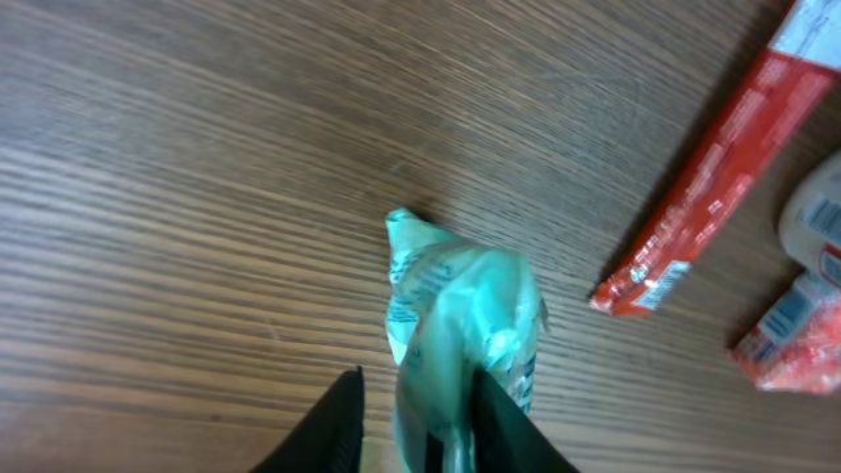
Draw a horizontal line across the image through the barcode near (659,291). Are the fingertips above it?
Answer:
No
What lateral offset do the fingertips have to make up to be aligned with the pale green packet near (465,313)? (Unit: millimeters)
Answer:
Right by 10 millimeters
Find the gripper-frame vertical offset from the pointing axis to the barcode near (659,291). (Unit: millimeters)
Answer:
Down by 32 millimeters
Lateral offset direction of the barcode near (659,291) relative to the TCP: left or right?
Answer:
Right
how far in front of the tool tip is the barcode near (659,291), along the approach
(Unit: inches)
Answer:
3.7 inches
